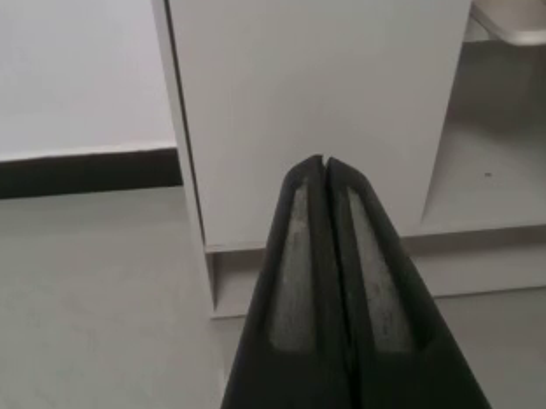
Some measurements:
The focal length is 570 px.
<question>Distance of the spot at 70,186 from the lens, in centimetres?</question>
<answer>93.7</answer>
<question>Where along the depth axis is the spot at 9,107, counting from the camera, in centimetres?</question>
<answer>83.8</answer>
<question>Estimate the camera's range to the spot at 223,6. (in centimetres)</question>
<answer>45.6</answer>
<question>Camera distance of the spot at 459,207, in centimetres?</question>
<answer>72.3</answer>
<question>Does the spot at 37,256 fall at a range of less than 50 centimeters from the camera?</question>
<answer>no</answer>
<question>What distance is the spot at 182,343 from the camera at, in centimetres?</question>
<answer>75.7</answer>
